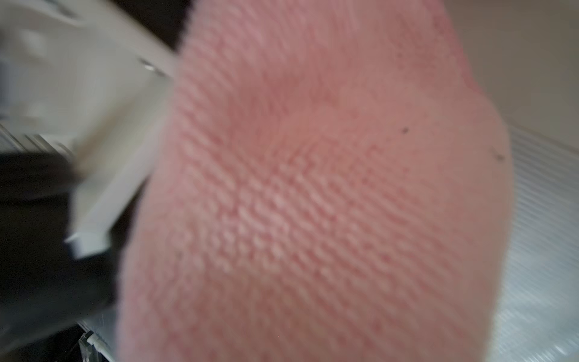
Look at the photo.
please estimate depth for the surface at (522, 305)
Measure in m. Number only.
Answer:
0.119
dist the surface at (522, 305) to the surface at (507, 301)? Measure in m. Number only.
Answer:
0.007
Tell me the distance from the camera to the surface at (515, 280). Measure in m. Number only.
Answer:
0.116
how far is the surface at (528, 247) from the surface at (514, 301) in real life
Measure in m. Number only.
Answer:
0.036
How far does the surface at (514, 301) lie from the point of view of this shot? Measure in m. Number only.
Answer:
0.120
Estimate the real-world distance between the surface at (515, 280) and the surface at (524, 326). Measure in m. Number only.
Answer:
0.033
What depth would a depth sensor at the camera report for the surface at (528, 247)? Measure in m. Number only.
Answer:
0.109
